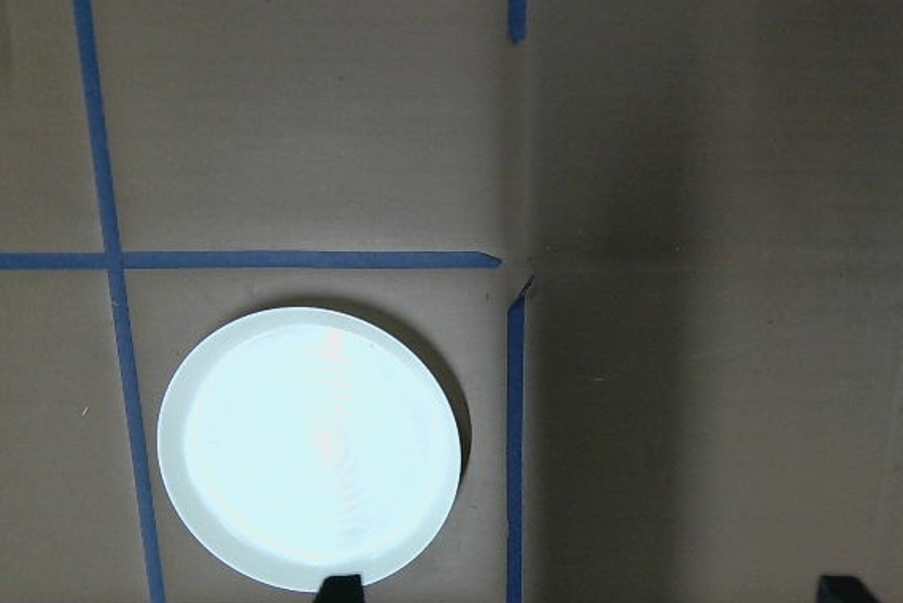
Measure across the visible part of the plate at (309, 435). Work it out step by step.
Actual size ≈ 18.5 cm
Opposite edges: (161, 468), (456, 427)
Size in the image = sqrt((456 - 161)^2 + (468 - 427)^2) = 298 px
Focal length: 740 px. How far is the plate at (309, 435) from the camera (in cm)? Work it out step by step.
Depth = focal length * actual size / size in the image = 740 * 18.5 / 298 = 45.9 cm
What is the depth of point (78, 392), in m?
0.456
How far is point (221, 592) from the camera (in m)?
0.490
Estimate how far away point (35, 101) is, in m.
0.414
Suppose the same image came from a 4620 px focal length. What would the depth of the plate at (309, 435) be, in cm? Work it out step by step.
Depth = focal length * actual size / size in the image = 4620 * 18.5 / 298 = 286.8 cm
